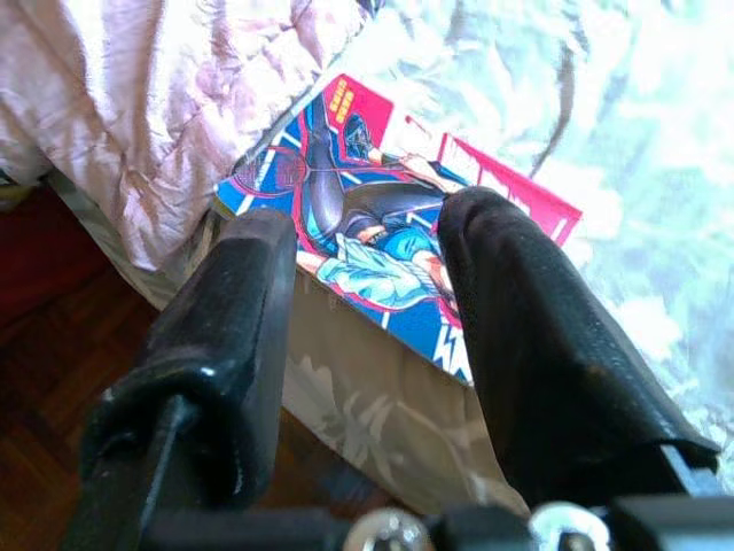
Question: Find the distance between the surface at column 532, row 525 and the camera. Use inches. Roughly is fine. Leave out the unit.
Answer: 2

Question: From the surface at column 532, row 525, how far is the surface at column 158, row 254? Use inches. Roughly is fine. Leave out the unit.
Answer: 13

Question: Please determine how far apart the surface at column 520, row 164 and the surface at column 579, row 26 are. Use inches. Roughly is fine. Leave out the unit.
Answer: 6

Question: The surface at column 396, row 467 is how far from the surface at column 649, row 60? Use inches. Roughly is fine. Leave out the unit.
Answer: 16

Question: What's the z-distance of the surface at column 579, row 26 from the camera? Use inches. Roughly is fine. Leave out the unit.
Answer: 16

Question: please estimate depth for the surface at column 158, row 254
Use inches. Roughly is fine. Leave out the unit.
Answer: 13

